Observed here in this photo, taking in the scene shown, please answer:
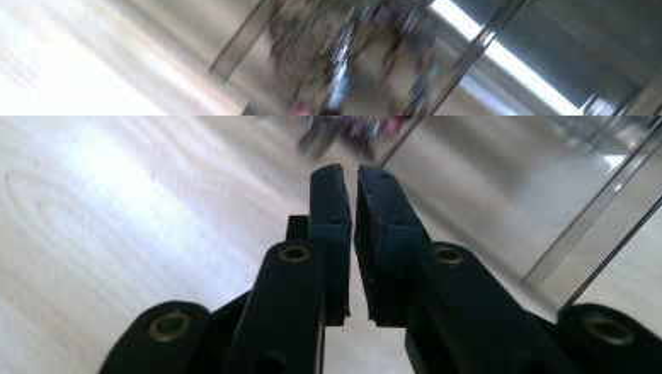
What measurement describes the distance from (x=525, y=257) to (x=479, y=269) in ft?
0.429

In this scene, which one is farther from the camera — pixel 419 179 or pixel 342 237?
pixel 419 179

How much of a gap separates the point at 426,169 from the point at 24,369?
0.216 m

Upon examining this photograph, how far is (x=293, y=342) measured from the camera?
0.052 m

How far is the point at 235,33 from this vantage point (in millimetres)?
177

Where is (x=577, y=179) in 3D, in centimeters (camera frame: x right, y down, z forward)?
(11.9, -0.4, 18.1)

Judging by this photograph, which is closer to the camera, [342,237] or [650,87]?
[342,237]

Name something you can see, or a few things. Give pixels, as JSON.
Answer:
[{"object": "clear box wall", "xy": [504, 150]}]

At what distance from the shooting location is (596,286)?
0.181m

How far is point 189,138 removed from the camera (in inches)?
6.95

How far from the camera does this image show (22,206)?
0.572 ft

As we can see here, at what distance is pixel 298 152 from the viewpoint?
0.584 ft

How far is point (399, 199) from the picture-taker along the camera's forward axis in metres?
0.088

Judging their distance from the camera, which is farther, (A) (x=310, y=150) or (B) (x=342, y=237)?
(A) (x=310, y=150)

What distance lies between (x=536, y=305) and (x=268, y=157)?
0.484 ft

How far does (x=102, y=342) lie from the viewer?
0.573 ft

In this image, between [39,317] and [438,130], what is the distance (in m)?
0.213

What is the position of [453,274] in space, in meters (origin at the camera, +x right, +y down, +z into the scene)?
(0.022, 0.016, 0.067)
